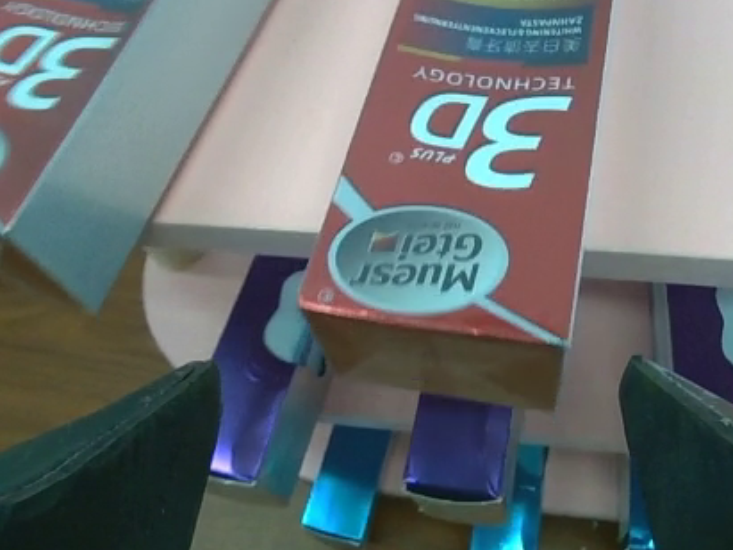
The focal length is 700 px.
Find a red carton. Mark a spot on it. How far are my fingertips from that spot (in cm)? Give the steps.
Where the fingertips would meet: pixel (417, 376), depth ≈ 14.9 cm
Red carton: pixel (439, 290), depth ≈ 14.0 cm
Ahead = object depth - fingertip depth = 14.0 - 14.9 = -0.9 cm
Right of the fingertips ≈ 0.4 cm
Down from the fingertips ≈ -1.8 cm
Distance = sqrt(ahead^2 + right^2 + down^2) = sqrt((-0.9)^2 + 0.4^2 + (-1.8)^2) = 2.1 cm
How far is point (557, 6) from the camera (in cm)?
17.8
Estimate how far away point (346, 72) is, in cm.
22.6
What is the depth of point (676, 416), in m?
0.119
